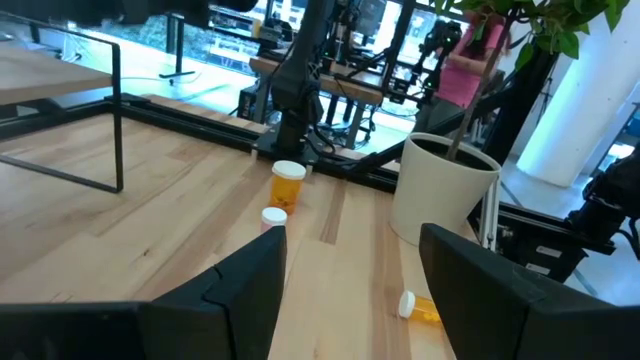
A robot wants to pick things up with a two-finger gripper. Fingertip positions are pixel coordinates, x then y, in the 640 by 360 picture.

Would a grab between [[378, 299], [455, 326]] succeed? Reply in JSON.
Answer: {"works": true}

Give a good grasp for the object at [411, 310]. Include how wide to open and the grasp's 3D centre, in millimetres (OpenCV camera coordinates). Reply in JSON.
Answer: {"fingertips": [[389, 317], [435, 308]], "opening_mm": 63, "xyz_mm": [95, 137, 340]}

